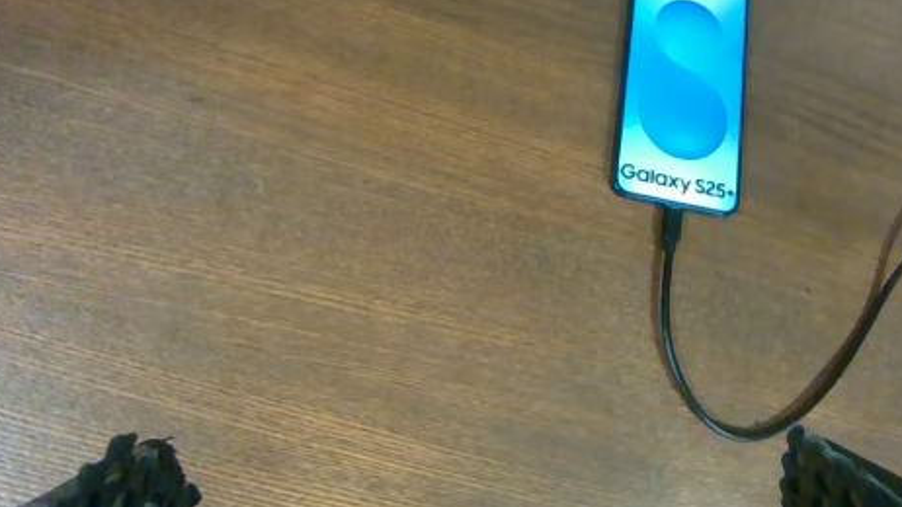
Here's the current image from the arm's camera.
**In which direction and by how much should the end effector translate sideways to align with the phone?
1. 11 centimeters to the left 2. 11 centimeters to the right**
2.

